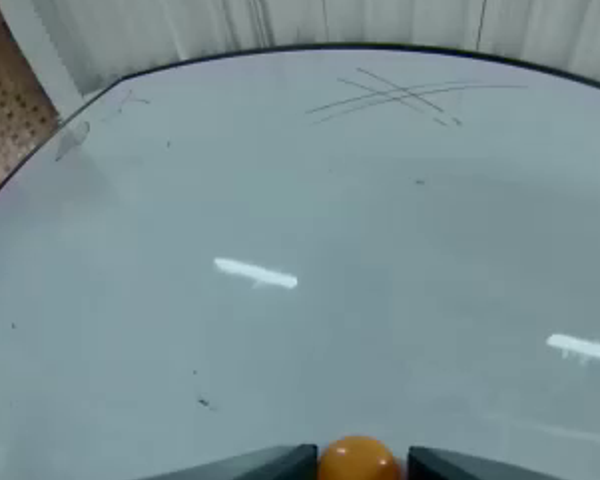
How far away does the spot at pixel column 553, row 331 sit from the point where this was shot? Reply in plain English.
The spot at pixel column 553, row 331 has a depth from the camera of 10.2 centimetres.
Looking at this photo, what's the depth of the whiteboard at column 399, row 243? Reply in plain English.
The distance from the camera to the whiteboard at column 399, row 243 is 15.6 centimetres.
farther from camera: the spot at pixel column 132, row 395 or the small orange magnet at column 357, row 477? Reply in plain English.
Between the spot at pixel column 132, row 395 and the small orange magnet at column 357, row 477, the object deeper in the scene is the spot at pixel column 132, row 395.
The spot at pixel column 393, row 232 or the spot at pixel column 254, row 100, farther from camera? Reply in plain English.
Out of the spot at pixel column 393, row 232 and the spot at pixel column 254, row 100, the one further from the camera is the spot at pixel column 254, row 100.
